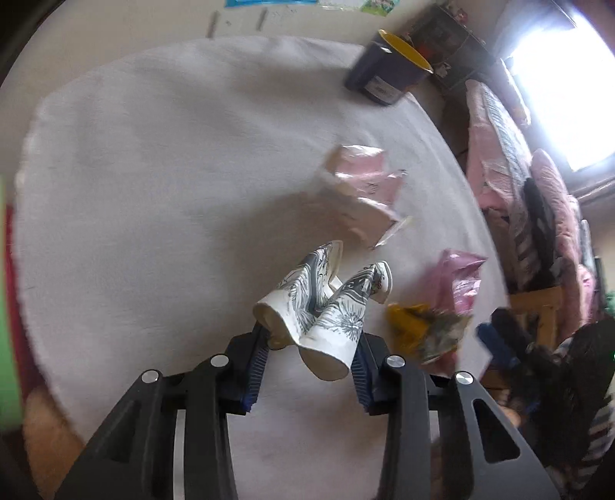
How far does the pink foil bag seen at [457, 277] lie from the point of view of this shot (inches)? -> 6.5
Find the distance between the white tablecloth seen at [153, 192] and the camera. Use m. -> 0.119
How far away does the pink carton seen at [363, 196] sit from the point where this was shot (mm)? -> 137
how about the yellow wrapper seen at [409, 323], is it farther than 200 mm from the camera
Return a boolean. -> False
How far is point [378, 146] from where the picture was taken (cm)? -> 20.9
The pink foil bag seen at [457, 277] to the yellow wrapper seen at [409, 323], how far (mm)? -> 61
